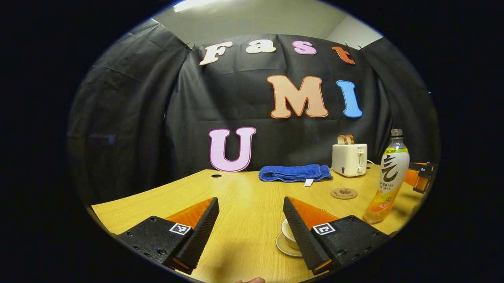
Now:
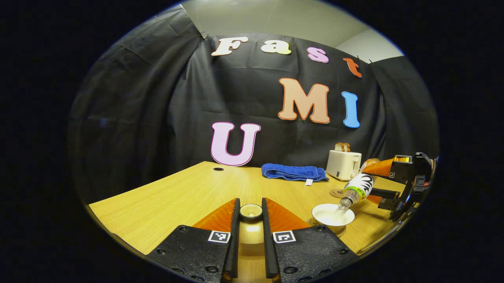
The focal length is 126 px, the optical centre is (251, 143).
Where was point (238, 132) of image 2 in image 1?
[234, 137]
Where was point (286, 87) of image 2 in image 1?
[275, 84]
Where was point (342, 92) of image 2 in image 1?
[337, 82]
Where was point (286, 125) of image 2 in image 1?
[282, 124]
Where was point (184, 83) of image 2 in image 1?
[177, 96]
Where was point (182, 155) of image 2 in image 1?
[183, 165]
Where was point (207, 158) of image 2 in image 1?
[207, 166]
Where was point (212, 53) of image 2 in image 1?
[200, 62]
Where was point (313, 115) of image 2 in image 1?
[309, 109]
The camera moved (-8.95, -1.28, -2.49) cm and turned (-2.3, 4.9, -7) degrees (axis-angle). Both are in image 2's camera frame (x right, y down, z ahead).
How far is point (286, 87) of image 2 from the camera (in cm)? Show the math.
Same point in image 1: (275, 84)
Lens distortion: too large to triangulate
Depth by eye ≈ 78.2 cm
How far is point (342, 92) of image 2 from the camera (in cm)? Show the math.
Same point in image 1: (337, 82)
Lens distortion: too large to triangulate
Depth by eye ≈ 77.6 cm
